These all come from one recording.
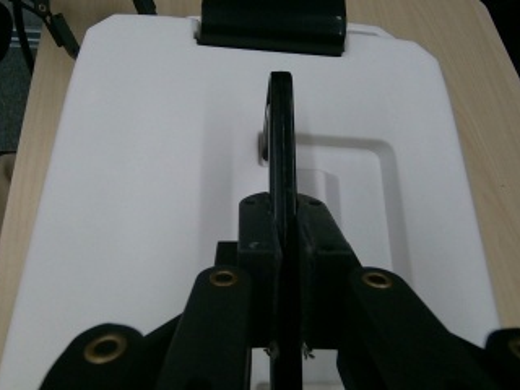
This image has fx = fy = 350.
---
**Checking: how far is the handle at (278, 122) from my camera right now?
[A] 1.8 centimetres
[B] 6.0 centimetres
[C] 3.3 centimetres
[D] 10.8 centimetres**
D

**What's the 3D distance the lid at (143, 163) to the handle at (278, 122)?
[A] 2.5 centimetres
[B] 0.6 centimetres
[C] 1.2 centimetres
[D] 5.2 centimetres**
D

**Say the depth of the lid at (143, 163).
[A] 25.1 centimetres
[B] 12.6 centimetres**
B

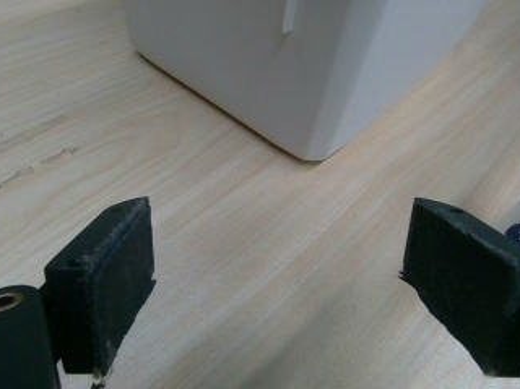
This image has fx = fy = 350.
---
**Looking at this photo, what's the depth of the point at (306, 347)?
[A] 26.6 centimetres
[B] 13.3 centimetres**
B

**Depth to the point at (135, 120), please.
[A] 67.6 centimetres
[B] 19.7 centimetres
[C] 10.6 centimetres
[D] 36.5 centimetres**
B

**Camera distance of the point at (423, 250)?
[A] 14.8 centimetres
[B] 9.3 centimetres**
B

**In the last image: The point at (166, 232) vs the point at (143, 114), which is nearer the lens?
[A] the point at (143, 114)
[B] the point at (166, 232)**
B

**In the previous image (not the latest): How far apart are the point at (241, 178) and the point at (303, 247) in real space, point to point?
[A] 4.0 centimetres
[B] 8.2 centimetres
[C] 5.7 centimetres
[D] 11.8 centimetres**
C

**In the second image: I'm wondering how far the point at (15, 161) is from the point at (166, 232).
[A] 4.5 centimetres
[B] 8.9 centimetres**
B

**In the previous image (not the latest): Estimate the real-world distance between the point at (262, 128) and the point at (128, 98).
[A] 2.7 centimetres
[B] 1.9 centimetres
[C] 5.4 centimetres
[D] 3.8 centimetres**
C

